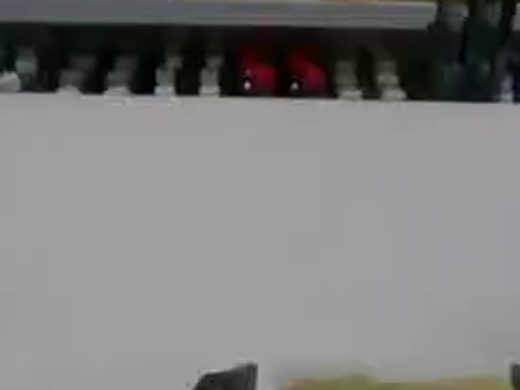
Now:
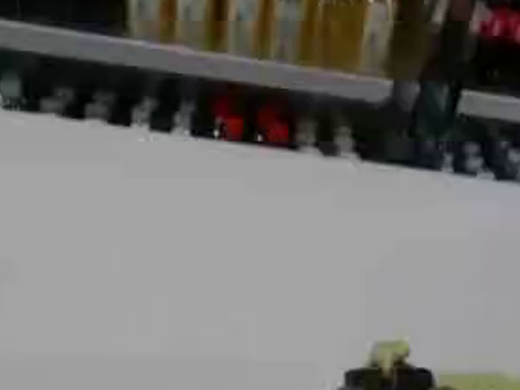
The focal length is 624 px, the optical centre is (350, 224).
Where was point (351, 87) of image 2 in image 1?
[389, 16]
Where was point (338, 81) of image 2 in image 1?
[373, 10]
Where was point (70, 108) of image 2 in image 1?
[90, 79]
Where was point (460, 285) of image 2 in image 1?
out of view
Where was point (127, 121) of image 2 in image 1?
[150, 85]
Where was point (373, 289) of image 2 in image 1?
[429, 273]
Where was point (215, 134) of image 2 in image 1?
[245, 88]
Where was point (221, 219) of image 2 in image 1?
[227, 199]
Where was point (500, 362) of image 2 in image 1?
out of view
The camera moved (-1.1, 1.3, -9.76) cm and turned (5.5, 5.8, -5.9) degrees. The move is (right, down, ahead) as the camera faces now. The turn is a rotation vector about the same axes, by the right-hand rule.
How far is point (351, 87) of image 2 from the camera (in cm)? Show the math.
In image 1: (389, 16)
Lens distortion: small
Without the rotation = (389, 16) rotated by (-5.5, -5.8, 5.9) degrees = (343, 83)
Shift in x = 343 − 351 = -8 px, too small to triangulate
Estimated depth ≈ 102.2 cm
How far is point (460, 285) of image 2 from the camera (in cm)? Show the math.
In image 1: out of view, so can't triangulate
Estimated depth ≈ 41.2 cm
